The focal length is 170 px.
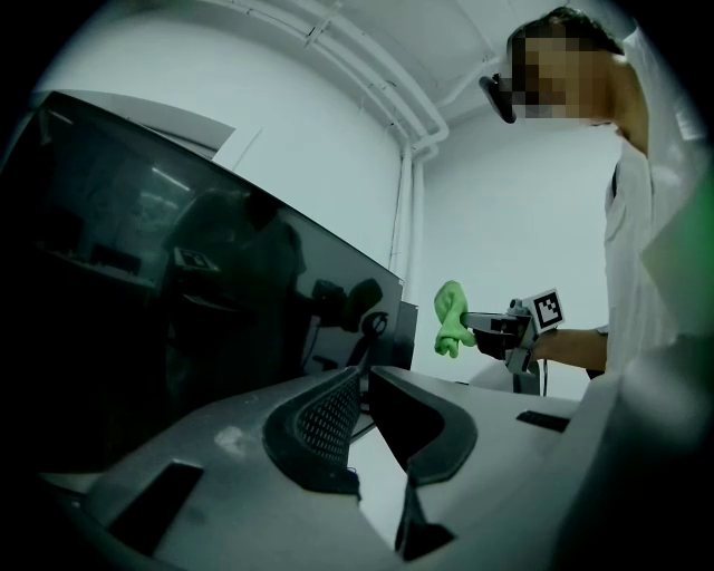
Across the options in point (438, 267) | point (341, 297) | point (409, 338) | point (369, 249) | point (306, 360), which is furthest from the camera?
point (438, 267)

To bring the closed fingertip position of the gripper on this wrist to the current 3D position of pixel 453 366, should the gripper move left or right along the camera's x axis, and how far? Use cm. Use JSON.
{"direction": "right", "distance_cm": 59.7}

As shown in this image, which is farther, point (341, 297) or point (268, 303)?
point (341, 297)

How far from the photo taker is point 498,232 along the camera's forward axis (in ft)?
3.144

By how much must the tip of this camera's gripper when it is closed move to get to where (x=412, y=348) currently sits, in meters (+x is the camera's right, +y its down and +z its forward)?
(0.268, 0.280, 0.727)

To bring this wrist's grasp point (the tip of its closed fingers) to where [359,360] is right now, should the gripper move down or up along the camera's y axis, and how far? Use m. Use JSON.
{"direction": "down", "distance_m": 0.068}

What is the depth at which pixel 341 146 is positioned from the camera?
2.860 ft

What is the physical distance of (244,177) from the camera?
0.537m

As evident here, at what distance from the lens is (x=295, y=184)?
2.250 ft

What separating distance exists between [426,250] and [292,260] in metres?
1.278

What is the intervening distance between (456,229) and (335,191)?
3.056 ft

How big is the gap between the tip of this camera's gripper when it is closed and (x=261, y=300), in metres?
0.110

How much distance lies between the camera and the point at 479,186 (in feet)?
3.598

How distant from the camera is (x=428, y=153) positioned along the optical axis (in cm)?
137.4

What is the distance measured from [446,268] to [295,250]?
3.931 feet

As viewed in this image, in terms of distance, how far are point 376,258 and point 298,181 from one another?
611 mm

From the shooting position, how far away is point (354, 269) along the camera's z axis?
247 mm

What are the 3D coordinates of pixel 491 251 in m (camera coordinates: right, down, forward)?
(0.894, -0.232, 0.967)

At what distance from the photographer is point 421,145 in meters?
1.265

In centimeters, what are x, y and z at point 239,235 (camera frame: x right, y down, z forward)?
(-10.3, -4.2, 12.3)

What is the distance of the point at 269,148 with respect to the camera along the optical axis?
590mm

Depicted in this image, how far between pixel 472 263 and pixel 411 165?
103.9cm

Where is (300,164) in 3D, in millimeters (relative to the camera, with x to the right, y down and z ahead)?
(-290, -595, 699)

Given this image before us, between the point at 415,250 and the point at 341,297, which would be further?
the point at 415,250

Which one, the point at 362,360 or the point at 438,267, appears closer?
the point at 362,360

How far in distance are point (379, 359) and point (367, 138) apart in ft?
4.734

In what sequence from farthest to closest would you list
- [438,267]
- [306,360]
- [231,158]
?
[438,267], [231,158], [306,360]
